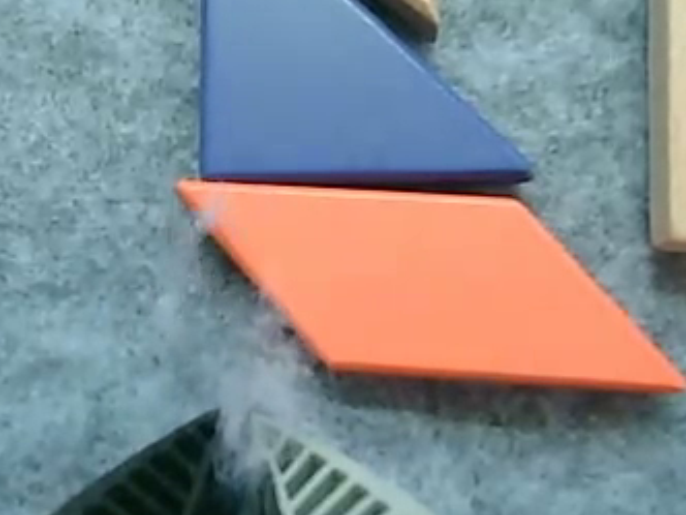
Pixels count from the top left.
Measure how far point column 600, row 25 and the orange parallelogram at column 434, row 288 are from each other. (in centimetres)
4.8 centimetres
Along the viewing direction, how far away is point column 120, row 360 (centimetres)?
13.4 centimetres
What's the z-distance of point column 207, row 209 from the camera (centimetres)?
12.8 centimetres
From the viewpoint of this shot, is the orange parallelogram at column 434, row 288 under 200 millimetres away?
yep
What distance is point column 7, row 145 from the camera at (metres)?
0.139 metres
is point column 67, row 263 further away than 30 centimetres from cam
nope
